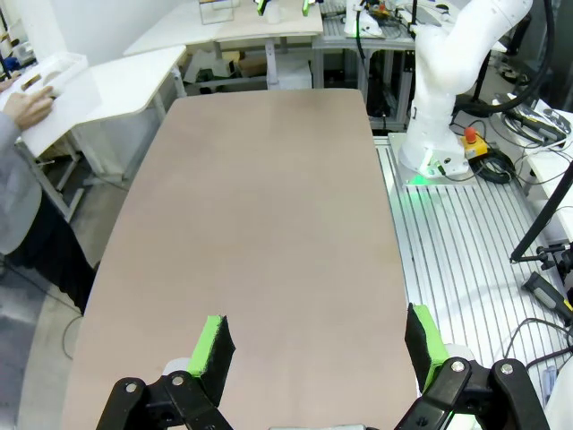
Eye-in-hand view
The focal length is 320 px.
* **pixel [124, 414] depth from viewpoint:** 2.9 inches
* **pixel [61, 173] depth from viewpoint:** 87.2 inches
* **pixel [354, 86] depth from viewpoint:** 90.2 inches
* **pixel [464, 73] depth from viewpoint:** 23.3 inches
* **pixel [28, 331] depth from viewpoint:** 55.4 inches
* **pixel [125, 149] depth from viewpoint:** 83.1 inches
